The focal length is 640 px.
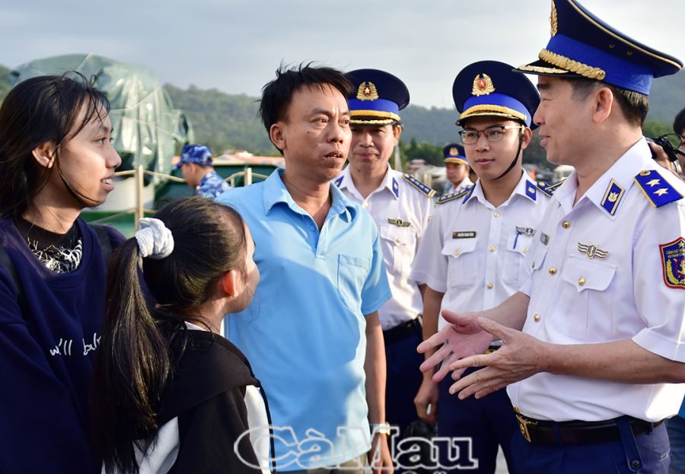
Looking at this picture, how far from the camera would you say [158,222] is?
161 centimetres

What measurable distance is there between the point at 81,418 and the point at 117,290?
1.46 feet

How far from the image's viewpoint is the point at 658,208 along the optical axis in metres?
1.74

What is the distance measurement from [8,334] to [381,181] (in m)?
2.71

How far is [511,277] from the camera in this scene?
9.91ft

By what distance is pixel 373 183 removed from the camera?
4.01 metres

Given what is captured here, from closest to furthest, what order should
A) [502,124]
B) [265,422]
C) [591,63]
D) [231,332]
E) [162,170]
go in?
[265,422], [591,63], [231,332], [502,124], [162,170]

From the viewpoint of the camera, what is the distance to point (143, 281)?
1652 millimetres

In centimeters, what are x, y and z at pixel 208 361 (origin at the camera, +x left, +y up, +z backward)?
(32, -30, -153)

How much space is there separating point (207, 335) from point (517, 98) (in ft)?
7.51

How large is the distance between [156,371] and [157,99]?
2327cm

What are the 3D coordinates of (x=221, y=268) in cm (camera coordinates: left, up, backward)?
(32, -8, -170)

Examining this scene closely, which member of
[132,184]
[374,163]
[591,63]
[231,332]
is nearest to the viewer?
[591,63]

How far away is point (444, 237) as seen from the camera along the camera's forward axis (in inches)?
132

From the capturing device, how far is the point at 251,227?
2332mm

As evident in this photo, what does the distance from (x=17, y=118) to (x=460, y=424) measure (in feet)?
7.24

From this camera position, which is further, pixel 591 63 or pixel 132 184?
pixel 132 184

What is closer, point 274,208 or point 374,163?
point 274,208

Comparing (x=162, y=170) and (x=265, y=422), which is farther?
(x=162, y=170)

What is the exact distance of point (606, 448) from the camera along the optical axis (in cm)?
180

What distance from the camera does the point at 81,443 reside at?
1647 millimetres

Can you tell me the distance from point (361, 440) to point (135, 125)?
2102 centimetres

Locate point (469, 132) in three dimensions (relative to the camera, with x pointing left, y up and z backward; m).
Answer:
(-0.65, 0.53, -3.25)
